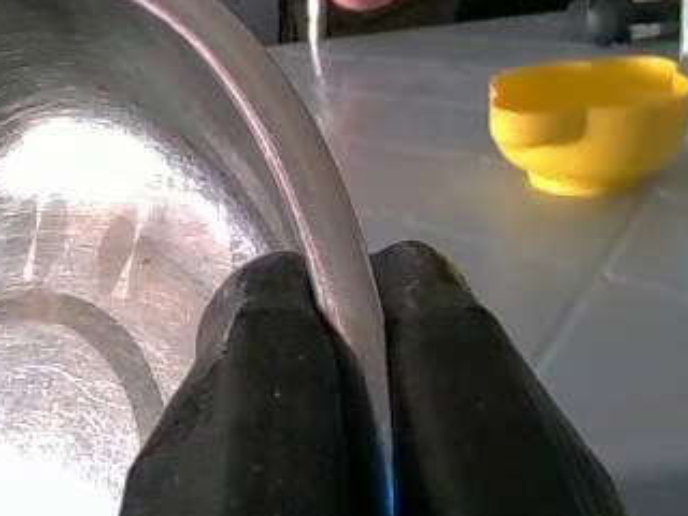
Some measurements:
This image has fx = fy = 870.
<question>Relative to the spot at (517, 373), how far back does the spot at (656, 170) sit?</question>
<answer>453 mm.</answer>
<question>From the camera, how far is the spot at (119, 437)?</question>
<answer>132 mm.</answer>
<question>What depth would a depth sensor at the camera report for the spot at (407, 205)?</question>
<answer>508 mm.</answer>
<question>Say whether the spot at (405, 364) sits closer to the lens than the spot at (413, 183) does.</question>
<answer>Yes.</answer>
<question>I'd like the distance from the camera to the spot at (504, 431).</question>
<answer>66 mm.</answer>
